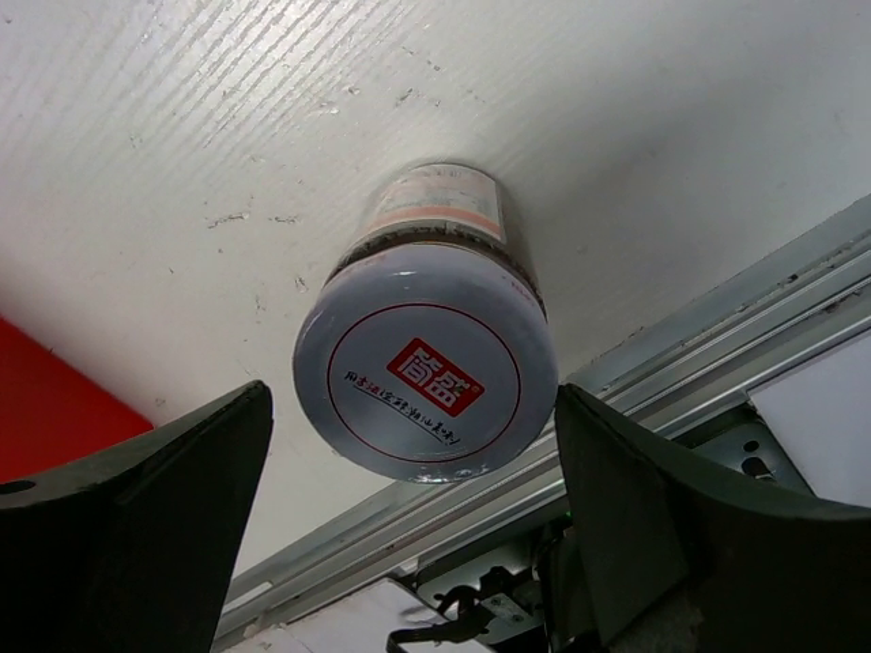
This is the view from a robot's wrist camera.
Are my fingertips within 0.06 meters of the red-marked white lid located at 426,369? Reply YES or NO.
YES
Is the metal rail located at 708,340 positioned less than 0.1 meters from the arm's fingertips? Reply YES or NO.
NO
